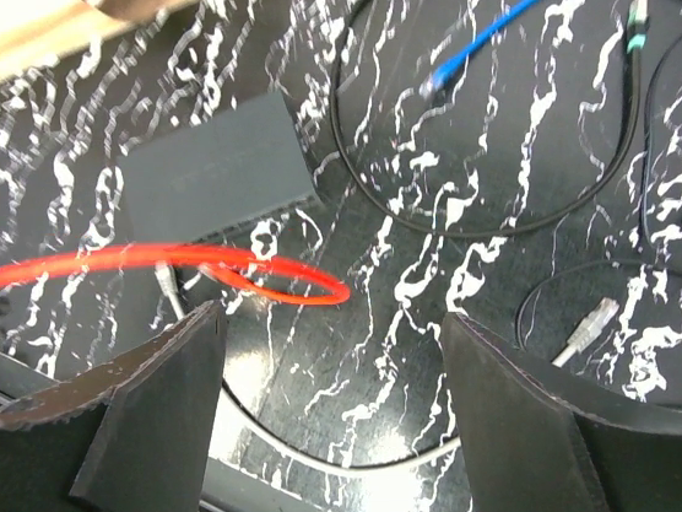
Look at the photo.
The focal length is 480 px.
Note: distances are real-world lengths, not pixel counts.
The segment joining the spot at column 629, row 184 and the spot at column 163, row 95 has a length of 411 mm.
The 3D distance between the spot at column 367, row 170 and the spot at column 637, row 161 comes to 210 mm.
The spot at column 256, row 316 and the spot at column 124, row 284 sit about 128 mm from each other.
